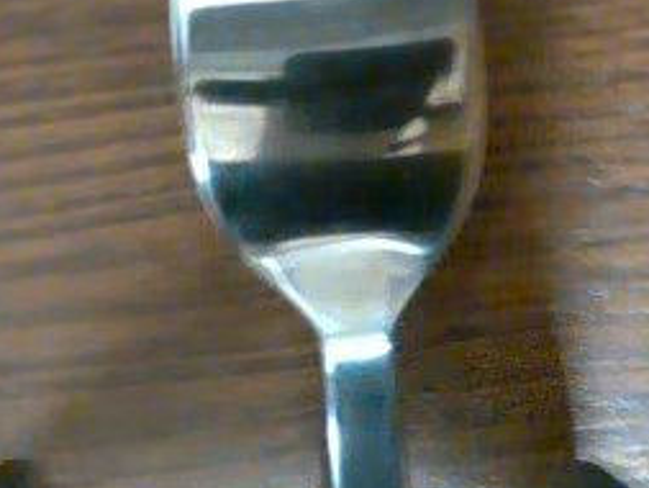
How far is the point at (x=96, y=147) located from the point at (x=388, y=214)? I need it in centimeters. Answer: Best guess: 3.5 centimeters.
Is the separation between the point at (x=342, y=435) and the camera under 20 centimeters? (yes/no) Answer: Yes.
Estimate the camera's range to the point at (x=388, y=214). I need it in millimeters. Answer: About 76 millimeters.
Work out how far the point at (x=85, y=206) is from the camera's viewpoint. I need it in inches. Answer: 3.6 inches or so.
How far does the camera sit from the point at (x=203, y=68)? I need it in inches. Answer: 2.8 inches from the camera.
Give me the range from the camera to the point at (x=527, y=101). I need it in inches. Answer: That's 3.5 inches.
